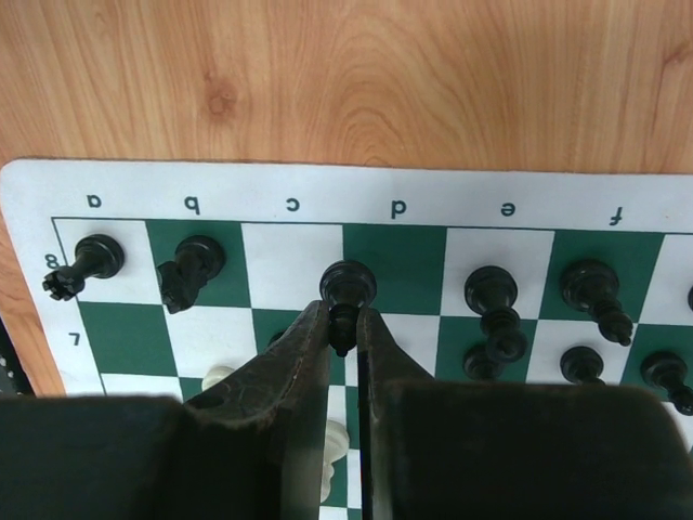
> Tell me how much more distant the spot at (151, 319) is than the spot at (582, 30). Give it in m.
approx. 0.062 metres
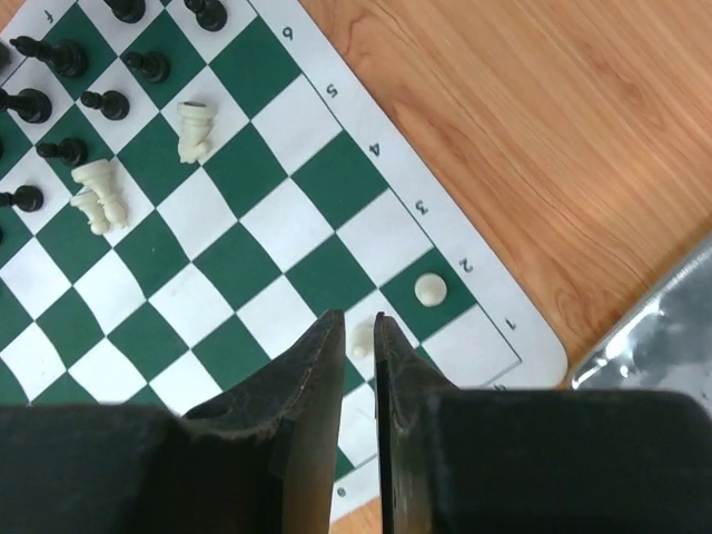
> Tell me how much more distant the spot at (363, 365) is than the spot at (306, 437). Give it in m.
approx. 0.182 metres
